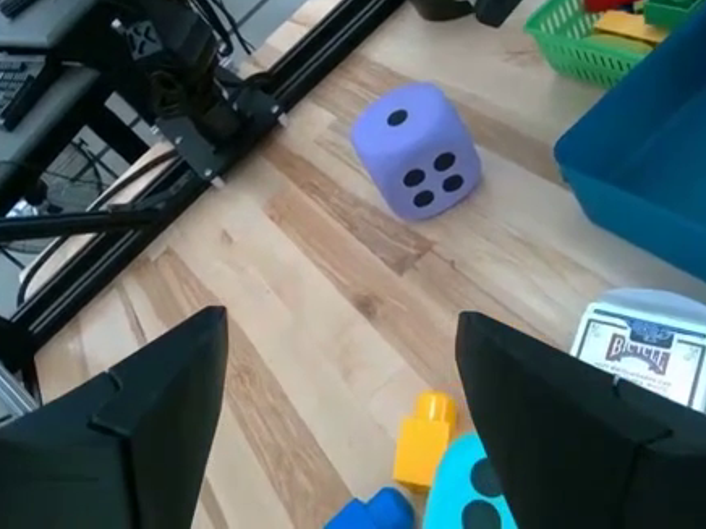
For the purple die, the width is three inches.
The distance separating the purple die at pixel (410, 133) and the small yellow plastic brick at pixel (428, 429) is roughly eight inches.
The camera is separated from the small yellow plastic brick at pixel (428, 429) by twelve inches.
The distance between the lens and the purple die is fifteen inches.
